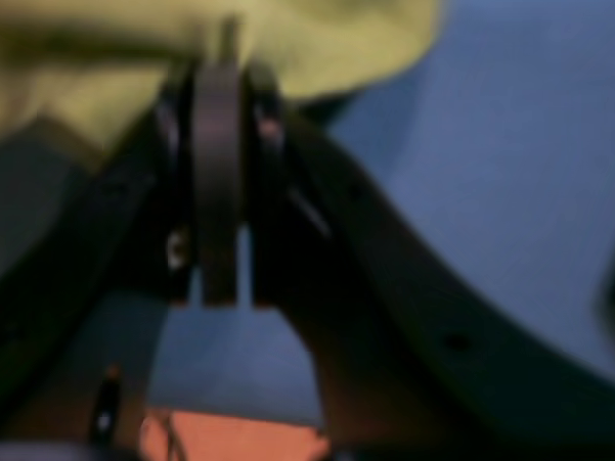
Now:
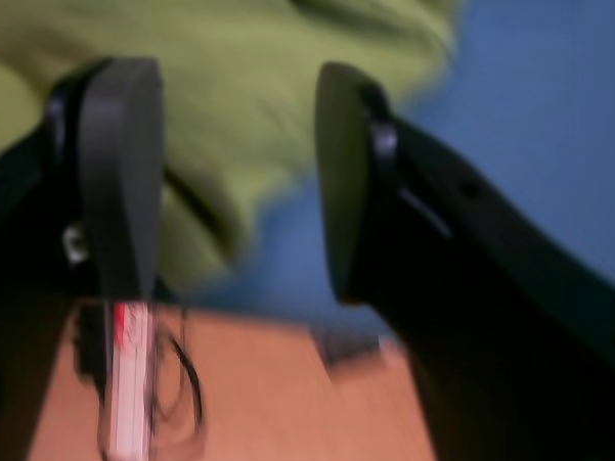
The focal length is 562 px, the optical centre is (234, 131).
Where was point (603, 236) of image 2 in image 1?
[563, 331]
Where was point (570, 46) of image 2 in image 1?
[530, 149]
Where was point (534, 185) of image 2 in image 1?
[499, 280]
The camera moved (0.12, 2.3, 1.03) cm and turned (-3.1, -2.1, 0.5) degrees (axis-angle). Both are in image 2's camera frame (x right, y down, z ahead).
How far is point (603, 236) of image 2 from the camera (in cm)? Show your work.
In image 1: (563, 331)
Lens distortion: small
With the camera's turn undone = (563, 331) rotated by (3.1, 2.1, -0.5) degrees = (587, 298)
Shift in y = 298 - 236 = 62 px
Pixels from centre = 298 - 131 = 167 px
Depth = (focal length * move down - pixels from centre * move ahead) / shift = (562 * 2.3 - 167 * 1.03) / 62 = (1292.6 - 172.01) / 62 = 1120.59 / 62 = 18.1 cm
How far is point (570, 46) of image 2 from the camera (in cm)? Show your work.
In image 1: (530, 149)
Lens distortion: small
With the camera's turn undone = (530, 149) rotated by (3.1, 2.1, -0.5) degrees = (557, 116)
Shift in y = 116 - 46 = 70 px
Pixels from centre = 116 - 131 = -15 px
Depth = (focal length * move down - pixels from centre * move ahead) / shift = (562 * 2.3 - (-15) * 1.03) / 70 = (1292.6 - (-15.45)) / 70 = 1308.05 / 70 = 18.7 cm
